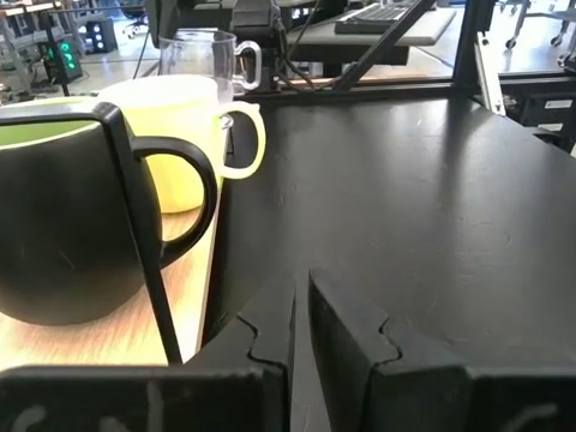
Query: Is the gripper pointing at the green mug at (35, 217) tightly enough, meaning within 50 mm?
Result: No
